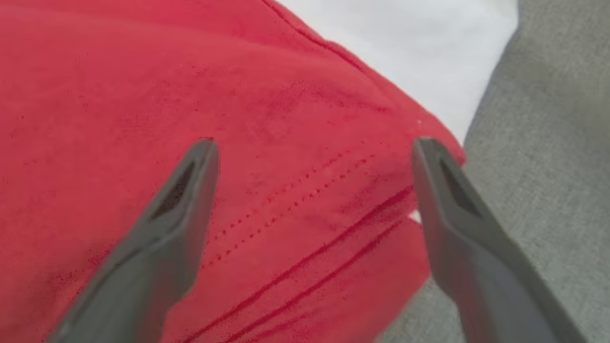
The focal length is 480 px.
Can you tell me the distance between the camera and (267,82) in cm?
13.4

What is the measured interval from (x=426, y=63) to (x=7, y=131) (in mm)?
125

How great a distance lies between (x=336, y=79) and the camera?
0.444 feet

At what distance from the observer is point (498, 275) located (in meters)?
0.075

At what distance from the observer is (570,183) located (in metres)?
0.157

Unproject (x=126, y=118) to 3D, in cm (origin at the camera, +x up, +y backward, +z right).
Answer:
(1.4, -13.0, -4.8)

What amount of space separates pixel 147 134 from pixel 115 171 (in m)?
0.013

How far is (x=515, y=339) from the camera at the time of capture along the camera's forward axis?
6.9 centimetres

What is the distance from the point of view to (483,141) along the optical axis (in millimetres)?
157

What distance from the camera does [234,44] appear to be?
14.0 centimetres

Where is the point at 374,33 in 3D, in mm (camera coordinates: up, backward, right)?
(46, -157, 23)

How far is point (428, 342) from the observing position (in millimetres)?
134

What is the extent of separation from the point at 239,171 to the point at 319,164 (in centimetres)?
2.1

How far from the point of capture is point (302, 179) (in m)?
0.127

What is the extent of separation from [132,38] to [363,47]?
7.2cm

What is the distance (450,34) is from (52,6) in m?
0.127

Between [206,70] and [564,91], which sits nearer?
[206,70]

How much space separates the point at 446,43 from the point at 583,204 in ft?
0.227

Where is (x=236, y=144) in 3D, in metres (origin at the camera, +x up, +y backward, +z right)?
(0.007, -0.130, -0.018)
